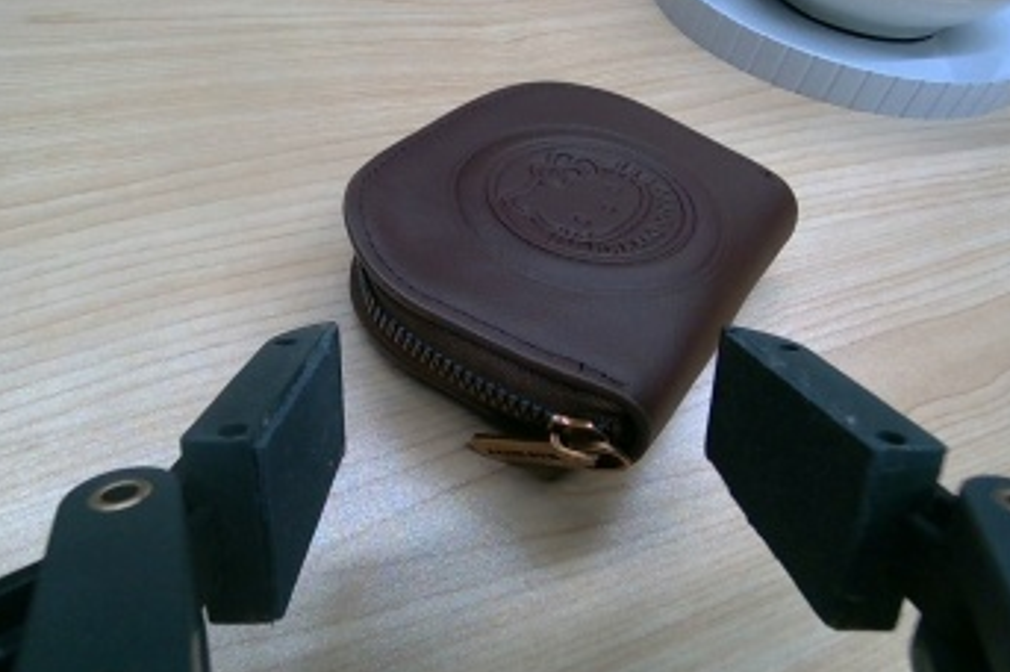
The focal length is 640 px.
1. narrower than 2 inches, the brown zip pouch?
Nope.
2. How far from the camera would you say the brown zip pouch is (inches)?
Approximately 5.4 inches.
